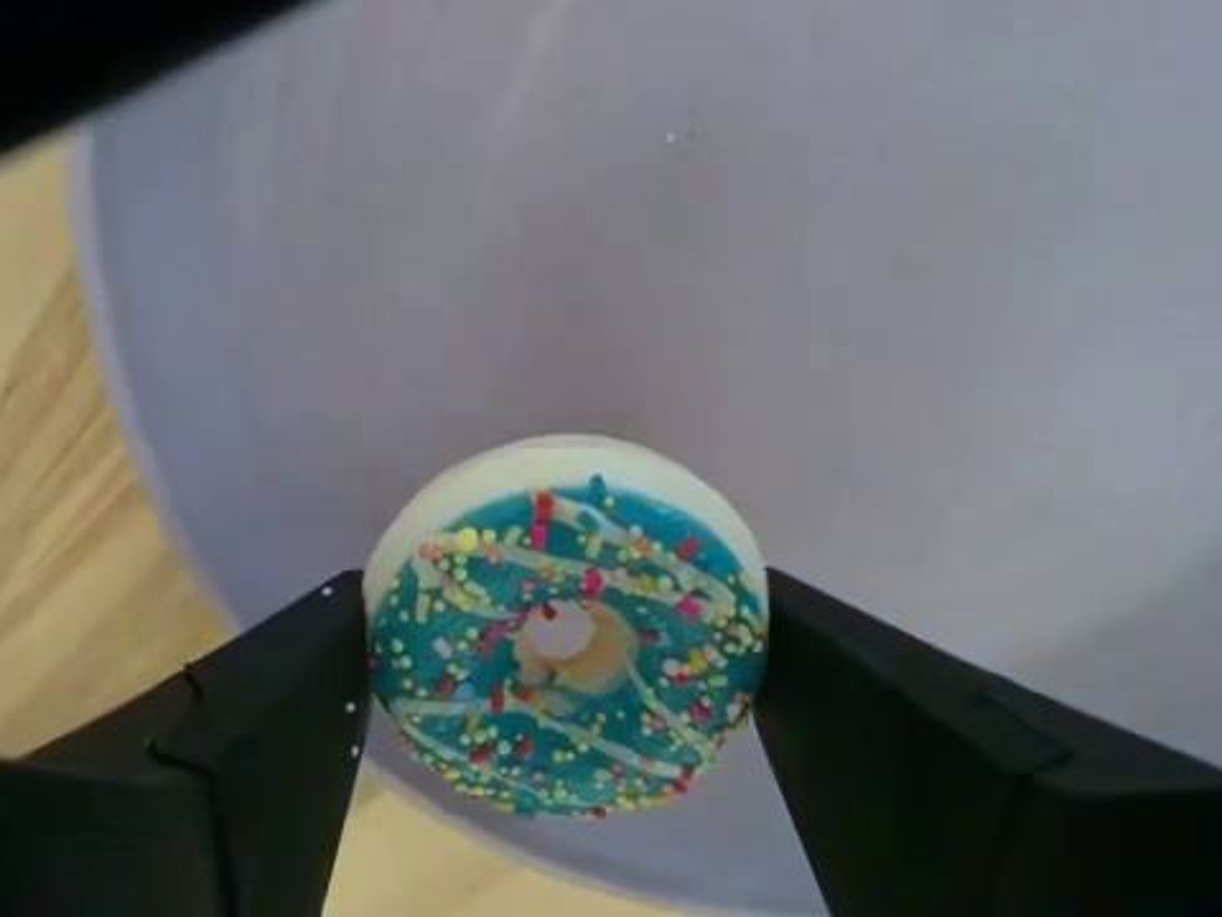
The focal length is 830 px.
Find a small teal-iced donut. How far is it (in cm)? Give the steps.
Pixel: (566, 576)
Edge pixels: (372, 626), (765, 626)
Apparent size = 765 − 372 = 393 px
Physical size ≈ 4.3 cm
Distance = focal length × physical size ÷ apparent size = 830 × 4.3 ÷ 393 = 9.1 cm
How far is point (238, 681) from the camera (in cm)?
7.2
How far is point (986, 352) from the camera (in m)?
0.108
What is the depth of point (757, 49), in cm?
9.3
